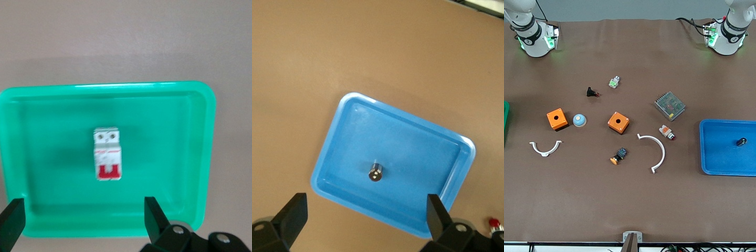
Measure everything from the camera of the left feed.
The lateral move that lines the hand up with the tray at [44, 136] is 7.8cm to the left.
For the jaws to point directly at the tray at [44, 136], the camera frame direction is up.
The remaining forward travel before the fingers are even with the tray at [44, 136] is 18.3cm.
